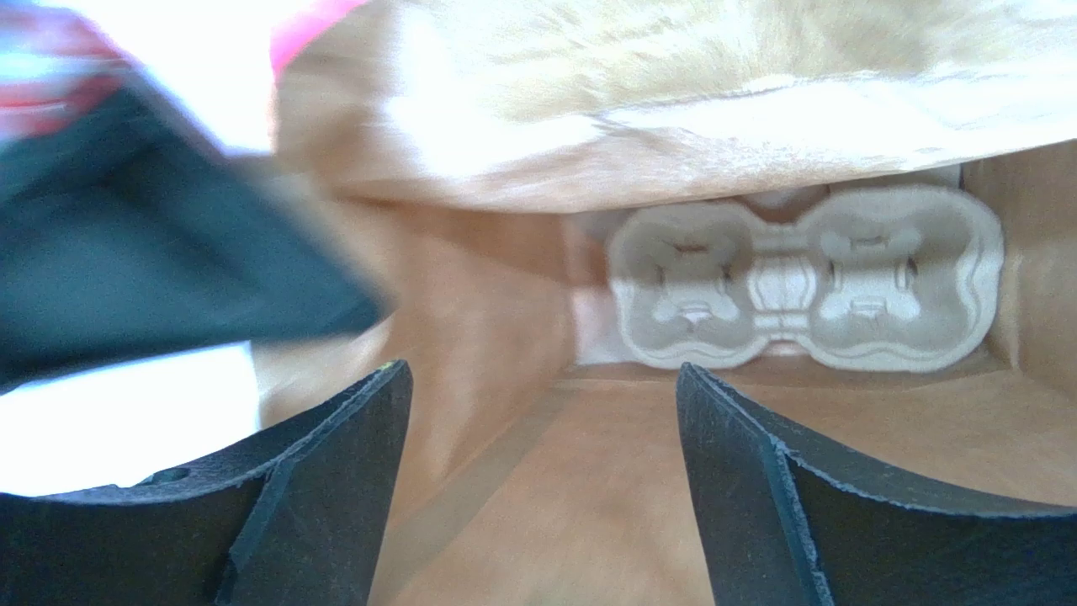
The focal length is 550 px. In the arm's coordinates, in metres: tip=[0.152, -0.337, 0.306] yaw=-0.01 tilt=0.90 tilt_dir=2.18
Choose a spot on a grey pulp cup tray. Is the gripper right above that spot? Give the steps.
Grey pulp cup tray: at (809, 279)
Spot straight below the gripper: (793, 276)
Offset right in the image ~ 0.010 m
Offset up in the image ~ -0.001 m
Image right, in the arm's axes = (cos(yaw), sin(yaw)) = (cos(-0.01), sin(-0.01)) = (1.000, -0.010)
Image up, in the arm's axes = (-sin(yaw), cos(yaw)) = (0.010, 1.000)
Move = offset right * image right + offset up * image up = 0.010 * (1.000, -0.010) + (-0.001) * (0.010, 1.000) = (0.010, -0.001) m
New position = tip + move = (0.152, -0.337) + (0.010, -0.001) = (0.162, -0.338) m
Length of the move = sqrt(0.010**2 + (-0.001)**2) = 0.010 m
Lined up (within 0.02 m)? 0.010 < 0.02, so yes
